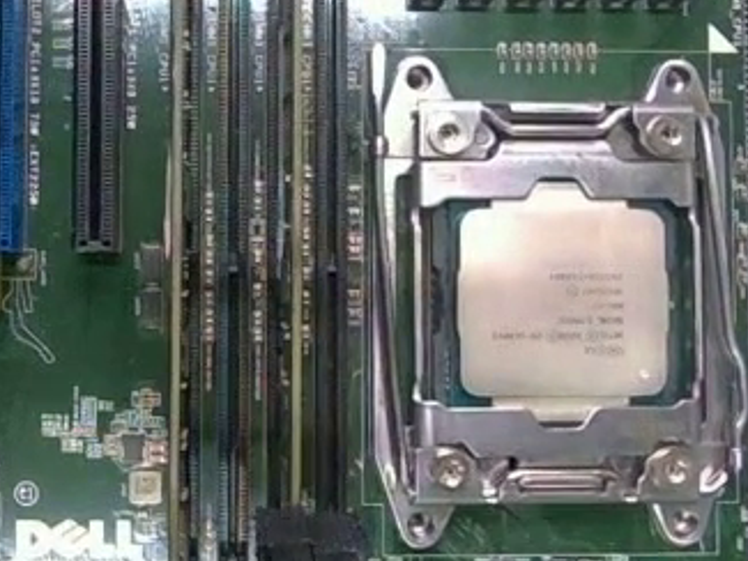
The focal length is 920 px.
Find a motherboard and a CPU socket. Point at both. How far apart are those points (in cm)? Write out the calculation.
Motherboard: pixel (132, 97), depth ≈ 19.4 cm
CPU socket: pixel (558, 362), depth ≈ 18.6 cm
Difference in the image plane ≈ 10.4 cm
Depth difference = 19.4 - 18.6 = 0.8 cm
Distance = √(difference in the image plane² + depth difference²) = √(10.4² + 0.8²) = 10.4 cm
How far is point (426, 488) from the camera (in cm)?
18.7
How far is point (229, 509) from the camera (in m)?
0.187
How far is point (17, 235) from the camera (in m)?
0.188
